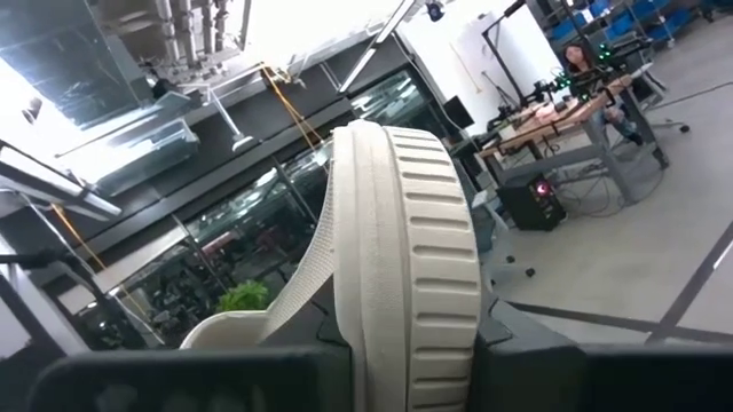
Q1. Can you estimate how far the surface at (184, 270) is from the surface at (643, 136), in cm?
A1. 502.7 centimeters.

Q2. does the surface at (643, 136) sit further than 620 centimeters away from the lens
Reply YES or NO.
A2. NO.

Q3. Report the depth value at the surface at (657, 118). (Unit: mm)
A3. 4018 millimeters.

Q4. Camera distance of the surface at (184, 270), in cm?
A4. 455.9 centimeters.

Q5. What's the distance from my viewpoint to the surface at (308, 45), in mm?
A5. 4534 millimeters.

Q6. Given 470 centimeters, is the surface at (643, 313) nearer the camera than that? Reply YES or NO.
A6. YES.

